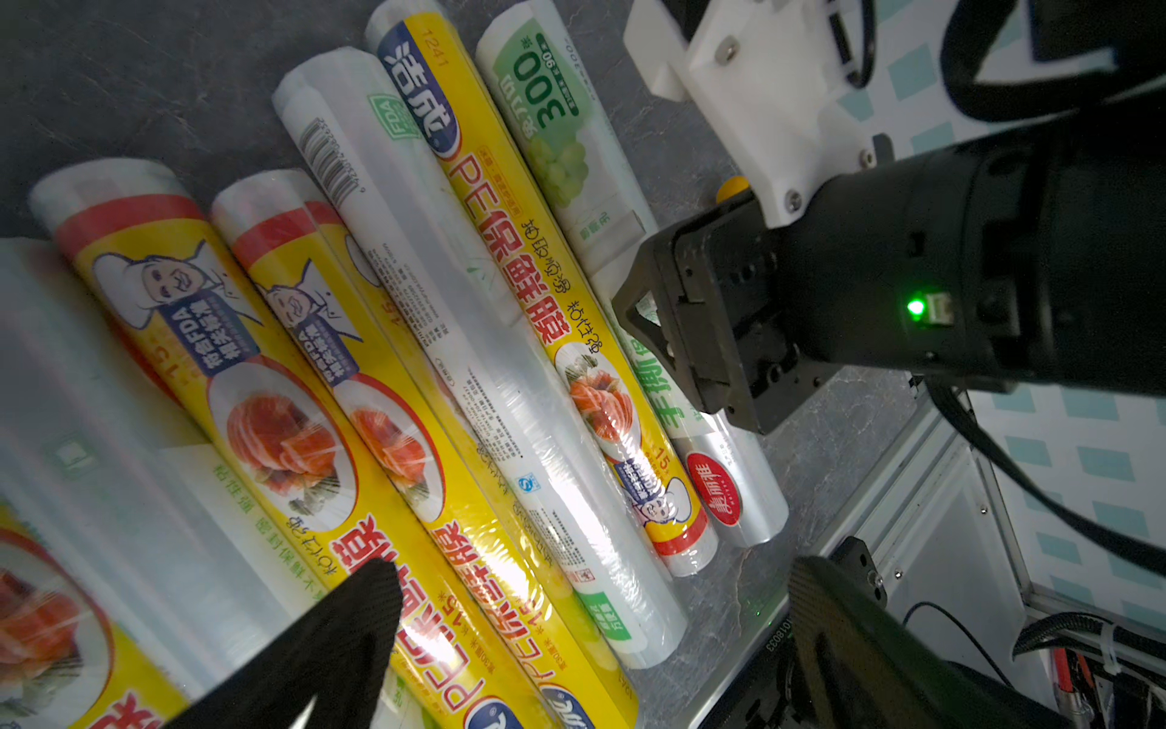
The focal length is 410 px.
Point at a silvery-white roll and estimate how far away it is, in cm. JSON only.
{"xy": [342, 110], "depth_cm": 15.8}
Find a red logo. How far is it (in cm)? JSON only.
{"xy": [710, 477], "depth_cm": 23.9}
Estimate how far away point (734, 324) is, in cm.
12.8
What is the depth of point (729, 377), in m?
0.135
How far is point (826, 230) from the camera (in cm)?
11.9
